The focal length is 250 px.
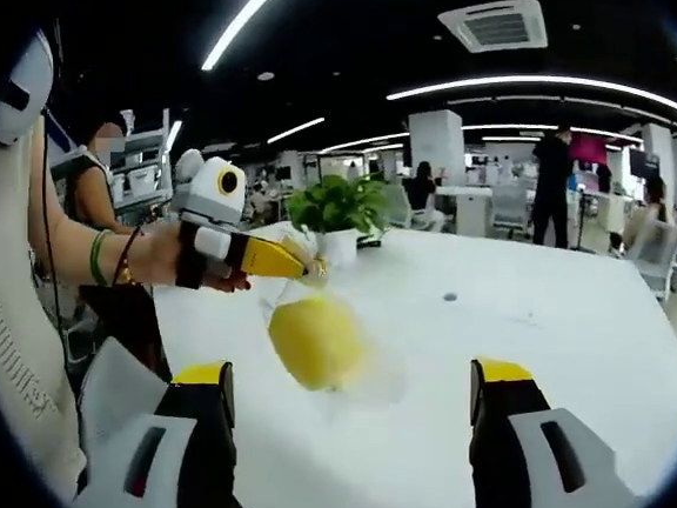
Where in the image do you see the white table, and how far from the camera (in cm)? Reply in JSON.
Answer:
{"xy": [538, 331], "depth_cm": 36.8}

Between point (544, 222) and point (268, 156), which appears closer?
point (544, 222)

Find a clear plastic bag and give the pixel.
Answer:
(368,378)

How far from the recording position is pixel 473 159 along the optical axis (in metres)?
4.975

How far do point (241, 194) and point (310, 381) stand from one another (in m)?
0.209

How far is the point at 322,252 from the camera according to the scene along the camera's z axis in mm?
880

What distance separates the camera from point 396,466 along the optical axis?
210 millimetres

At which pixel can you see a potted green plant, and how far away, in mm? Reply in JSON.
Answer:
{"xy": [344, 207], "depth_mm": 815}

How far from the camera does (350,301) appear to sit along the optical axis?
0.639 m

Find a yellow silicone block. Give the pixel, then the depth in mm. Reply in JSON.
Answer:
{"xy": [315, 336], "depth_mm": 168}

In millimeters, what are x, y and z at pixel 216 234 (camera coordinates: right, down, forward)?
(-100, -16, 187)

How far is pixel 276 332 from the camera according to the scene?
7.36 inches

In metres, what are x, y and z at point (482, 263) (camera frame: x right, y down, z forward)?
(0.482, 0.033, 0.734)

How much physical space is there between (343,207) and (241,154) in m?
5.730

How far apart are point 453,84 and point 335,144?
312.4 centimetres

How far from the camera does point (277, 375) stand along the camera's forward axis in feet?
1.309

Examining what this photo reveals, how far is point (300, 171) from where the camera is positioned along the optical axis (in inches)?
222.86

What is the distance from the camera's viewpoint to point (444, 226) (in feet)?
10.875

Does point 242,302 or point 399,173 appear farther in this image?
point 399,173

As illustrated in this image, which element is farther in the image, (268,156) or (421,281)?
(268,156)

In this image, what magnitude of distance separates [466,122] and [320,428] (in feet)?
21.233
